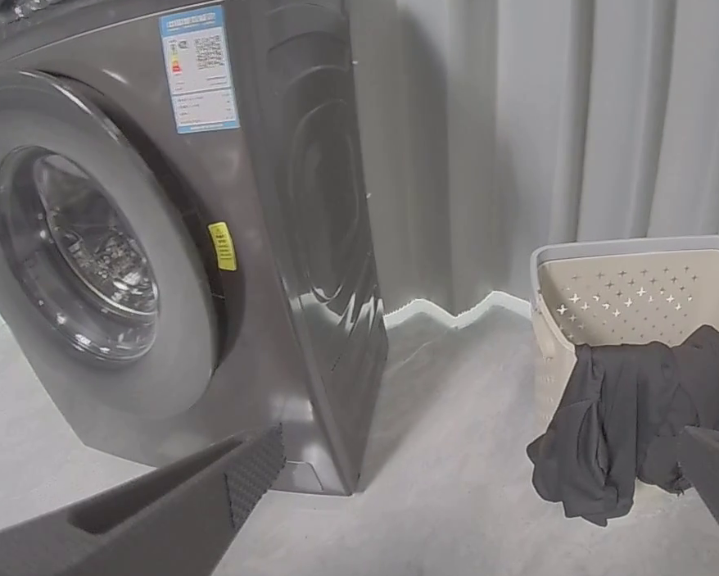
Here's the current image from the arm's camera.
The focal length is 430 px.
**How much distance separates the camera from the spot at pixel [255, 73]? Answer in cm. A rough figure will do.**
38cm

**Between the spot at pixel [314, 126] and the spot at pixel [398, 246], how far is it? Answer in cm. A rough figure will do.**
53cm

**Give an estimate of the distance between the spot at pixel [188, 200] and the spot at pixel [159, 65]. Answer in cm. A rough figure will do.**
13cm

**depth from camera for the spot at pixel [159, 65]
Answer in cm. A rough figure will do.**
36cm

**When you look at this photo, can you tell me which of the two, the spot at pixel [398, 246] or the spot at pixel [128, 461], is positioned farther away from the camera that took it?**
The spot at pixel [398, 246]

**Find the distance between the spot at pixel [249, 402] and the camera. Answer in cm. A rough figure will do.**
59cm

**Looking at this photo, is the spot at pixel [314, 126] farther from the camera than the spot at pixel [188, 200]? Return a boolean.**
True

